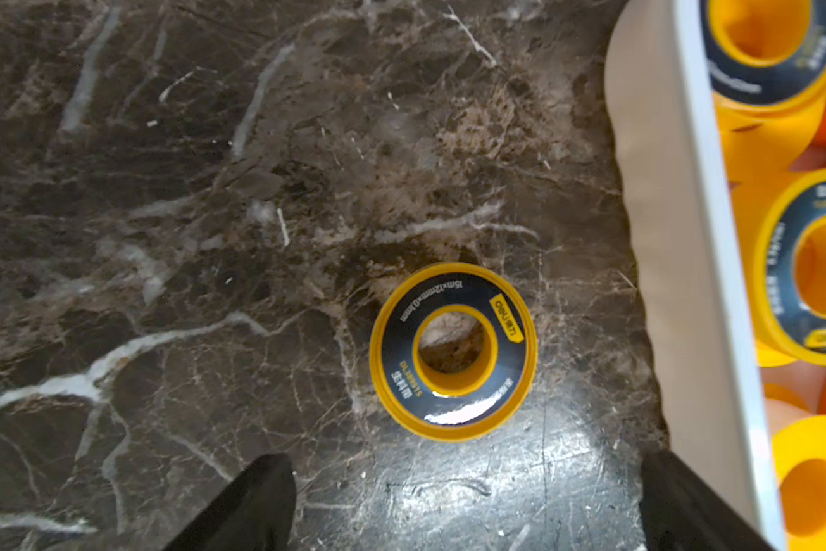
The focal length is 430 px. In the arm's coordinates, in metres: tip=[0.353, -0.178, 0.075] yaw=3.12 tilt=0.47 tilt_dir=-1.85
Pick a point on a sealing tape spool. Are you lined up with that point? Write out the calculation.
Sealing tape spool: at (449, 408)
Where the gripper would land: (445, 390)
Offset right in the picture ~ 0.001 m
Offset up in the picture ~ -0.006 m
Picture right, in the arm's axes = (cos(yaw), sin(yaw)) = (cos(3.12), sin(3.12)) = (-1.000, 0.022)
Picture up, in the arm's axes = (-sin(yaw), cos(yaw)) = (-0.022, -1.000)
Move = offset right * picture right + offset up * picture up = 0.001 * (-1.000, 0.022) + (-0.006) * (-0.022, -1.000) = (-0.001, 0.006) m
Goal = tip + move = (0.353, -0.178) + (-0.001, 0.006) = (0.352, -0.172) m
Distance to move = sqrt((-0.001)**2 + 0.006**2) = 0.006 m
Lined up (within 0.02 m)? 0.006 < 0.02, so yes
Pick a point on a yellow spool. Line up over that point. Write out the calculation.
Yellow spool: at (825, 455)
Where the gripper would land: (445, 390)
Offset right in the picture ~ 0.132 m
Offset up in the picture ~ -0.023 m
Picture right, in the arm's axes = (cos(yaw), sin(yaw)) = (cos(3.12), sin(3.12)) = (-1.000, 0.022)
Picture up, in the arm's axes = (-sin(yaw), cos(yaw)) = (-0.022, -1.000)
Move = offset right * picture right + offset up * picture up = 0.132 * (-1.000, 0.022) + (-0.023) * (-0.022, -1.000) = (-0.131, 0.026) m
Goal = tip + move = (0.353, -0.178) + (-0.131, 0.026) = (0.222, -0.152) m
Distance to move = sqrt((-0.131)**2 + 0.026**2) = 0.134 m
Lined up already (within 0.02 m)? 0.134 >= 0.02, so no
